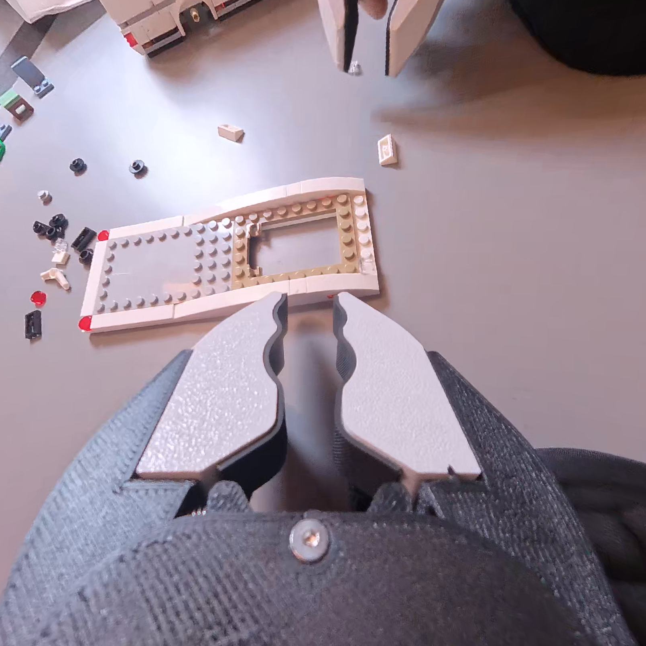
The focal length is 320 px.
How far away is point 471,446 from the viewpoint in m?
0.070

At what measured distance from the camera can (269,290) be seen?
0.156 m

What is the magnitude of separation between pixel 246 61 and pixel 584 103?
0.214 metres

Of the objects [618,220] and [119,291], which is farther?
[119,291]

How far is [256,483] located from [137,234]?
0.175m

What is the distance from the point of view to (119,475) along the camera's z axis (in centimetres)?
6.1

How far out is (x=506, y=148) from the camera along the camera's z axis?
167 mm

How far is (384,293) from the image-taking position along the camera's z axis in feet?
0.503

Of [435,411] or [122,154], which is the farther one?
[122,154]

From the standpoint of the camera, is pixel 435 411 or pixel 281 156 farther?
pixel 281 156

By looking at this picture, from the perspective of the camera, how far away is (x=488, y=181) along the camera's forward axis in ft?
0.533

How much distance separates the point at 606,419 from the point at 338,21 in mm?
213

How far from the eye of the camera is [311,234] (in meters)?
0.171

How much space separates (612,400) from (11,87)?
0.492m

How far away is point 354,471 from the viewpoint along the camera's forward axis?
7.4 cm

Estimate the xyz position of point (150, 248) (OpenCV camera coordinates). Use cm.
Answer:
(-10.1, -4.3, 18.4)

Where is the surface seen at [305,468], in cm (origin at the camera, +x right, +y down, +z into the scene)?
(-0.8, 6.0, 13.4)
